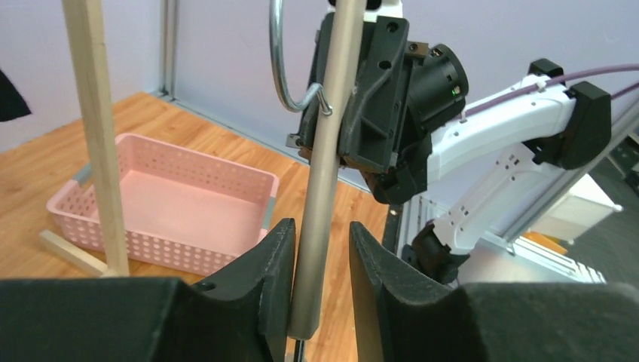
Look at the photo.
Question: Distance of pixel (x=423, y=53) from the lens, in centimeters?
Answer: 22.2

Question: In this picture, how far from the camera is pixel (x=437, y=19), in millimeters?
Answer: 656

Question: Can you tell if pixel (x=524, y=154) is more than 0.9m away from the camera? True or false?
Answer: False.

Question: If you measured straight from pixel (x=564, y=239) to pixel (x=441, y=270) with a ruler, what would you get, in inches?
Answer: 66.1

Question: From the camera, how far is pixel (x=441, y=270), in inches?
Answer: 21.0

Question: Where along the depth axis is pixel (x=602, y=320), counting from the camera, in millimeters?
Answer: 32

